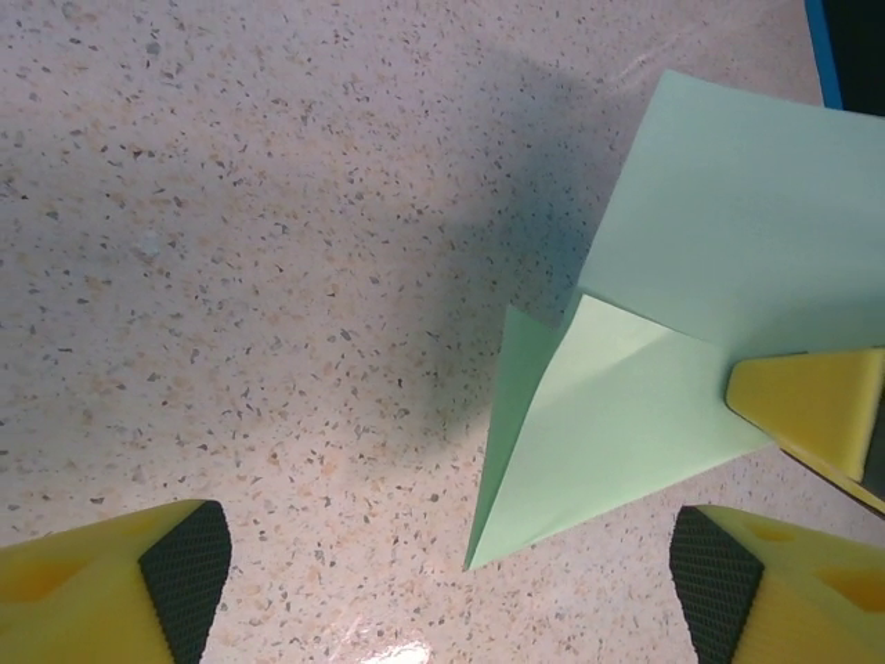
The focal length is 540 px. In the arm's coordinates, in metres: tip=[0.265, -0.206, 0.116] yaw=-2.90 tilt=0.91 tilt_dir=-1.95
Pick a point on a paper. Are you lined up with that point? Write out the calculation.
Paper: at (739, 245)
Spot straight below the gripper: (256, 493)
Gap right in the picture: about 0.123 m
Gap up in the picture: about 0.082 m
Picture right, in the arm's axes = (cos(yaw), sin(yaw)) = (cos(-2.90), sin(-2.90)) = (-0.971, -0.239)
Picture up, in the arm's axes = (-sin(yaw), cos(yaw)) = (0.239, -0.971)
Move = gap right * picture right + gap up * picture up = 0.123 * (-0.971, -0.239) + 0.082 * (0.239, -0.971) = (-0.100, -0.109) m
Goal = tip + move = (0.265, -0.206) + (-0.100, -0.109) = (0.165, -0.315) m
Distance to move = sqrt((-0.100)^2 + (-0.109)^2) = 0.148 m
Lined up (within 0.02 m)? 0.148 >= 0.02, so no
